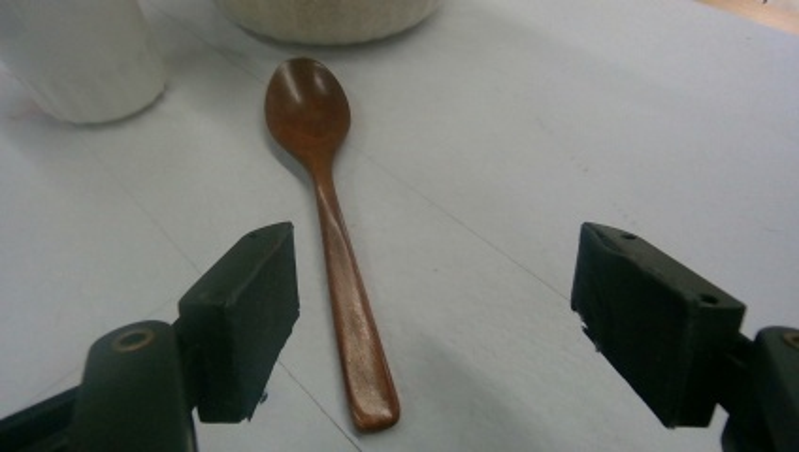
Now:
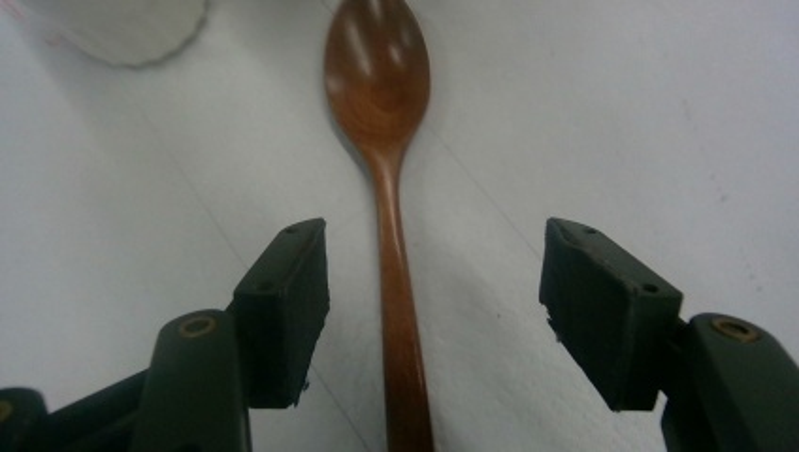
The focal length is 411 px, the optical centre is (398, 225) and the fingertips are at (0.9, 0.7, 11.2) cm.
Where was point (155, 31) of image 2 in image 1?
[121, 90]
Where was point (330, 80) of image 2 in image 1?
[270, 117]
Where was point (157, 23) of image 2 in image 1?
[124, 84]
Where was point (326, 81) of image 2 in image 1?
[267, 123]
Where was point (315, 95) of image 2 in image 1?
[258, 135]
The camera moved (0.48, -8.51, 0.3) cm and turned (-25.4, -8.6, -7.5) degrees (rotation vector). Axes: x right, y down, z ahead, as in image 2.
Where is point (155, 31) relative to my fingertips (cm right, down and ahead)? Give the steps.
In image 1: (121, 90)
Lens distortion: small
With the camera's turn undone = (121, 90) rotated by (25.4, 8.6, 7.5) degrees = (171, -181)
Disparity in y = -181 - 31 = -212 px
Pixels from centre = -181 - 225 = -406 px
Depth = (focal length * move down - pixels from centre * move ahead) / disparity = (411 * (-8.51) - (-406) * 0.3) / (-212) = (-3497.61 - (-121.8)) / (-212) = -3375.81 / (-212) = 15.9 cm
Right of the camera = (x - centre x) * depth / focal length = (155 - 398) * 15.9 / 411 = -9.4 cm
Down from the camera = (y - centre y) * depth / focal length = (31 - 225) * 15.9 / 411 = -7.5 cm
From the fingertips = (right, down, depth) - fingertips = (-9.4, -7.5, 15.9) - (0.9, 0.7, 11.2) = (-10.3, -8.2, 4.7) cm
Would closing now pinch that exact spot? no
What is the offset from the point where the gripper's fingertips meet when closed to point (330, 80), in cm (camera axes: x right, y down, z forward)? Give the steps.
In image 1: (270, 117)
Lens distortion: small
With the camera's turn undone = (270, 117) rotated by (25.4, 8.6, 7.5) degrees = (343, -129)
Disparity in y = -129 - 80 = -209 px
Pixels from centre = -129 - 225 = -354 px
Depth = (focal length * move down - pixels from centre * move ahead) / disparity = (411 * (-8.51) - (-354) * 0.3) / (-209) = (-3497.61 - (-106.2)) / (-209) = -3391.41 / (-209) = 16.2 cm
Right of the camera = (x - centre x) * depth / focal length = (330 - 398) * 16.2 / 411 = -2.7 cm
Down from the camera = (y - centre y) * depth / focal length = (80 - 225) * 16.2 / 411 = -5.7 cm
From the fingertips = (right, down, depth) - fingertips = (-2.7, -5.7, 16.2) - (0.9, 0.7, 11.2) = (-3.6, -6.4, 5.0) cm
Would closing now pinch that exact spot? no
